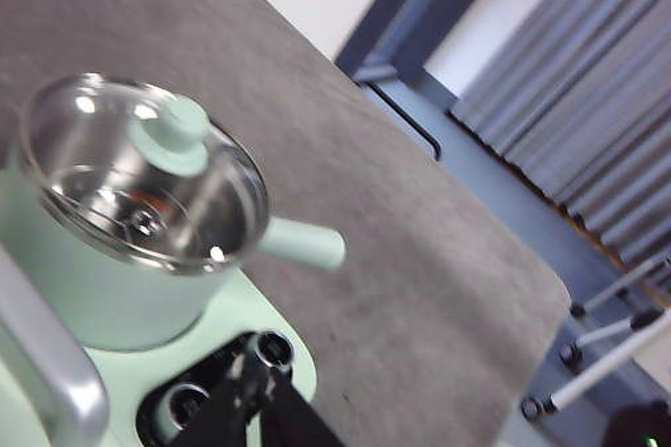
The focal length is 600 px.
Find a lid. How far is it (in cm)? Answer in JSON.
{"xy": [130, 164], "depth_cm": 34.4}
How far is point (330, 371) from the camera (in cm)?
53.5
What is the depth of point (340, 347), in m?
0.56
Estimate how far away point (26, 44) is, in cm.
63.2
